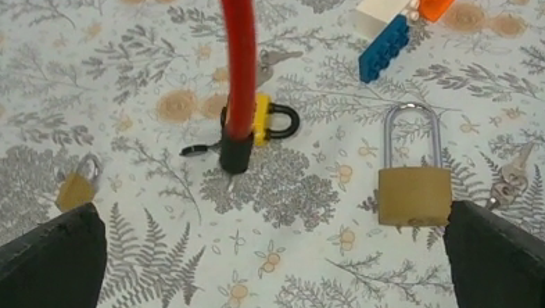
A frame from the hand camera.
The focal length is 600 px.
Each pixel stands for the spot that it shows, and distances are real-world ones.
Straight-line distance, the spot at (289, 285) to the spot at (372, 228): 7.9cm.
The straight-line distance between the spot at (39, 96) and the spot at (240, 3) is 45.3cm.
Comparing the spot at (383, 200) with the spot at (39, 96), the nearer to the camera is the spot at (383, 200).
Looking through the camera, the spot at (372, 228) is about 47.4cm away.
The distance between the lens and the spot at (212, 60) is 59.9cm.
